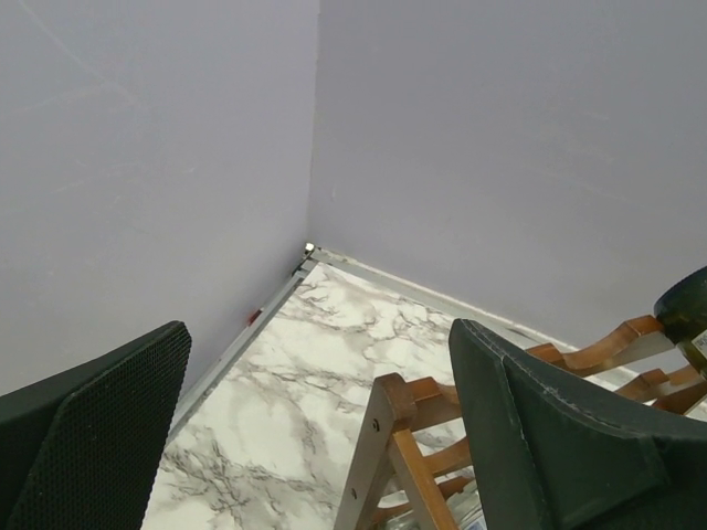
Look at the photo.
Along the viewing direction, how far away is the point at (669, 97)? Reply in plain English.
The camera sees the point at (669, 97) at a depth of 18.2 inches.
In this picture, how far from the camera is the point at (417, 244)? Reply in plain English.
The depth at the point at (417, 244) is 27.4 inches.
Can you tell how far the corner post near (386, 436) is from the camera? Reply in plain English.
The corner post near (386, 436) lies at roughly 11.1 inches from the camera.
